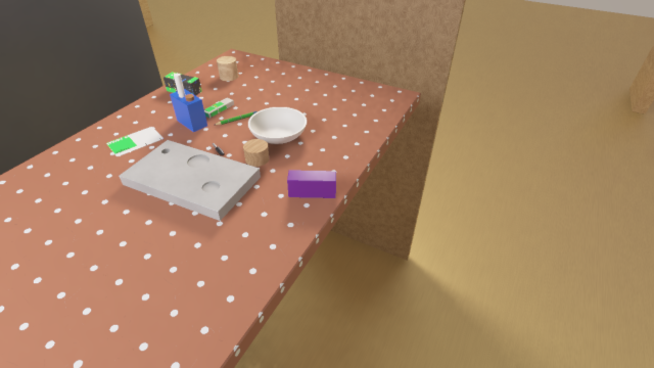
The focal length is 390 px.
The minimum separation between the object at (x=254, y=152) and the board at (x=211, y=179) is 19 millimetres.
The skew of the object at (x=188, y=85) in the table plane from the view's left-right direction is 24°.
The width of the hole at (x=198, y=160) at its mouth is 36 millimetres.
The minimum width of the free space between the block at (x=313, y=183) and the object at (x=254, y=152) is 76 millimetres.
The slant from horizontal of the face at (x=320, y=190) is 90°.
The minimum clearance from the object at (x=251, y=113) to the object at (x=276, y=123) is 40 millimetres.
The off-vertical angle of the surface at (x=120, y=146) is 90°.
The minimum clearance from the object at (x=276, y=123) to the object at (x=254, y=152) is 7 millimetres.
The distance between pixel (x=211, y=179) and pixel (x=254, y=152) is 85 millimetres.
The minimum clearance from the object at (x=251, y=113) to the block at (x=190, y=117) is 13 millimetres.
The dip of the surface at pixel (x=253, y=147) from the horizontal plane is 2°.
